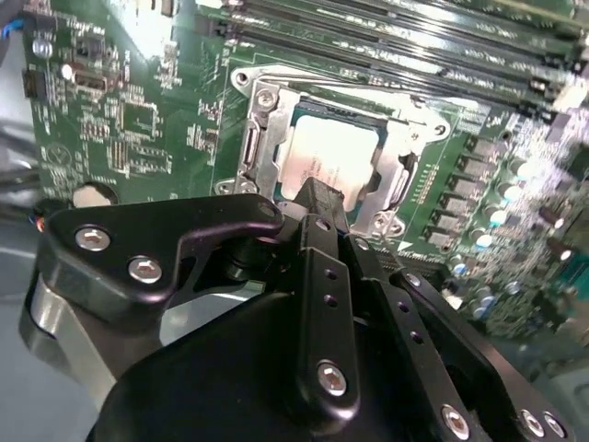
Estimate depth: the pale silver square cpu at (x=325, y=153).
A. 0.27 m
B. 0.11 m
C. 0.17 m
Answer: C.
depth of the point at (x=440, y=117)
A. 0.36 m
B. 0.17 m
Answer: B.
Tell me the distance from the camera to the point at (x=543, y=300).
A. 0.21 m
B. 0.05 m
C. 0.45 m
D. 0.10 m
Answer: A.
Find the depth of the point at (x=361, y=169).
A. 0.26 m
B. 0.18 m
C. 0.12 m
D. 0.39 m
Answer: B.
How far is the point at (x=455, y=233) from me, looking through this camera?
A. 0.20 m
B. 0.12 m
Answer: A.
